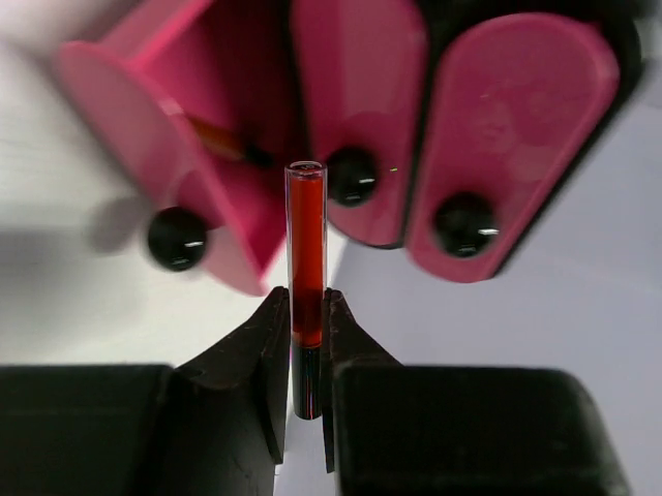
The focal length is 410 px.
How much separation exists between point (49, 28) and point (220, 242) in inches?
4.33

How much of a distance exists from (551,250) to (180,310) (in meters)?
0.572

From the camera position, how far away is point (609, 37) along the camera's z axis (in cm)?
11.3

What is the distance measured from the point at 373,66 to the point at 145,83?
0.267ft

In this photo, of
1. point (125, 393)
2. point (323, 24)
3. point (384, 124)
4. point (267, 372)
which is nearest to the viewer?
point (125, 393)

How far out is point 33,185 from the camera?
150 mm

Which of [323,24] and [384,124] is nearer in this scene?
[323,24]

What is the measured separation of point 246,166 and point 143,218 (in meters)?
0.078

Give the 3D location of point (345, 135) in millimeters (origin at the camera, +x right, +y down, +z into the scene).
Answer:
(11, -55, 193)

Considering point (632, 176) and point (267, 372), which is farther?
point (632, 176)

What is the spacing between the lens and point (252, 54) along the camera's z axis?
8.68 inches

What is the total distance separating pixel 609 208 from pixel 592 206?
2.3cm

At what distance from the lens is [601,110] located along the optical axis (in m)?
0.128

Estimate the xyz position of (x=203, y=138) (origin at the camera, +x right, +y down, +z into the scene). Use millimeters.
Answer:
(-59, -55, 198)

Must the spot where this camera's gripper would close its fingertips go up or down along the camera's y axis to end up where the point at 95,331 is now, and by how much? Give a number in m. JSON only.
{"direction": "down", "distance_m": 0.024}

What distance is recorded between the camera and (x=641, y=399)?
0.598 m

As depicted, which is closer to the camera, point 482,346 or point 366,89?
point 366,89

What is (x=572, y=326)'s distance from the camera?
0.624 metres

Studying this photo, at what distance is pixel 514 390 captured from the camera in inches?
1.28

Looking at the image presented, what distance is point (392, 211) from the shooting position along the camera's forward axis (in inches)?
9.13

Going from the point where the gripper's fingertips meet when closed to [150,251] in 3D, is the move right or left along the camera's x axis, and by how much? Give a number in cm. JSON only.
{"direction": "left", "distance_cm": 7.2}

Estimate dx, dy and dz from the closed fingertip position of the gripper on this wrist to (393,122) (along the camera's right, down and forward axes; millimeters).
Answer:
(35, -72, 23)

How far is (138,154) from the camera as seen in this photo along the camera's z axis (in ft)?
0.535

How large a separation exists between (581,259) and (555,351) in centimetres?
14.9

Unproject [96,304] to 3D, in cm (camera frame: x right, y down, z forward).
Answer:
(-11.3, 2.6, 20.1)

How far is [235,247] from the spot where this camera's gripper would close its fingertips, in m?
0.072

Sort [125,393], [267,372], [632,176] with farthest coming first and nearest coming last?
[632,176] → [267,372] → [125,393]
